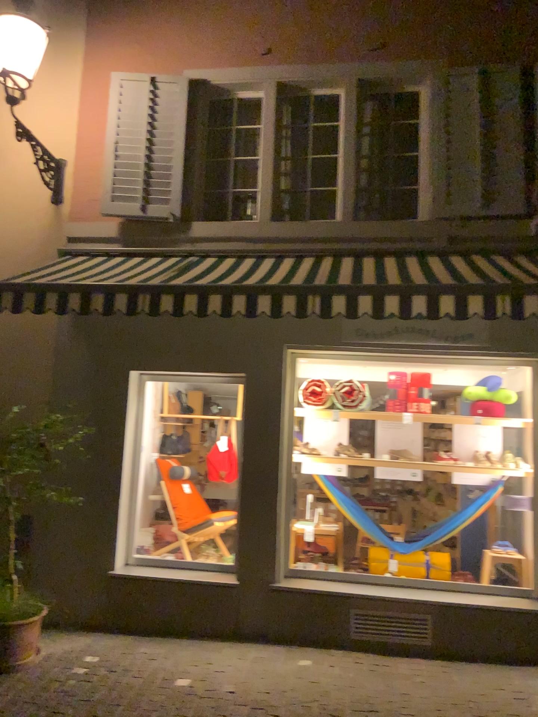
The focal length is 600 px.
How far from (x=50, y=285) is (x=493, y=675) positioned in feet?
13.9

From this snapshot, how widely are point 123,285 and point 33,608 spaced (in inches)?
94.6

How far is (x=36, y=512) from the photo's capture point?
15.2 feet

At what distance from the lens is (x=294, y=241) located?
4.98 metres

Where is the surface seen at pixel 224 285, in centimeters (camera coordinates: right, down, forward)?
(-31, -45, 416)

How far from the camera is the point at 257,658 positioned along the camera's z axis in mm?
4438

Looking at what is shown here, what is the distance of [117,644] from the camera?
15.0ft

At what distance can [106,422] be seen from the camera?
4.98 m

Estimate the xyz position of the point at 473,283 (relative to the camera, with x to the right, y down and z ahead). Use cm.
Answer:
(134, -44, 388)

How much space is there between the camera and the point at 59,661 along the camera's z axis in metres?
4.25

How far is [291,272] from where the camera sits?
428 cm

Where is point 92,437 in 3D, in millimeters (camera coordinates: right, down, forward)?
(-1454, 715, 4938)

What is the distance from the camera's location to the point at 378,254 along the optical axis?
449 centimetres

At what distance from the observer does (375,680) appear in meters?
4.03

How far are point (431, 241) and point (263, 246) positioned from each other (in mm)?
1348
